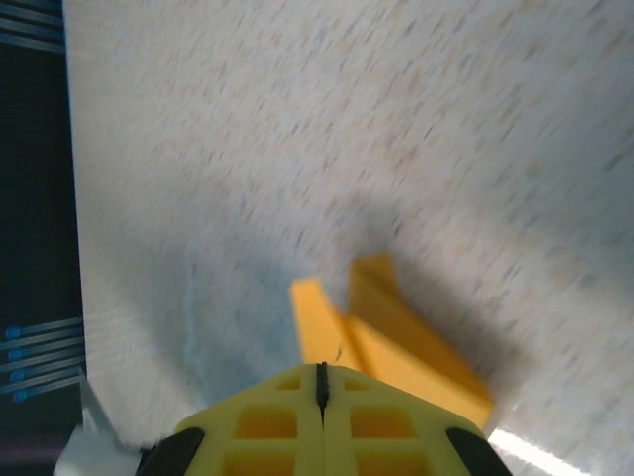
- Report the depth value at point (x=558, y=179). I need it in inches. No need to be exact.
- 4 inches.
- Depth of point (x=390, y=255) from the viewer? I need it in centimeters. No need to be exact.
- 16 centimeters.
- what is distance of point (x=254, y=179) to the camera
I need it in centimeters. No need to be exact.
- 22 centimeters.
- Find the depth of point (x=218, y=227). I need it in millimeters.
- 261 millimeters.
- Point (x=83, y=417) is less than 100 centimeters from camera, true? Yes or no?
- Yes.
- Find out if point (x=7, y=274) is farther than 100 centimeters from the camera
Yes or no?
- No.
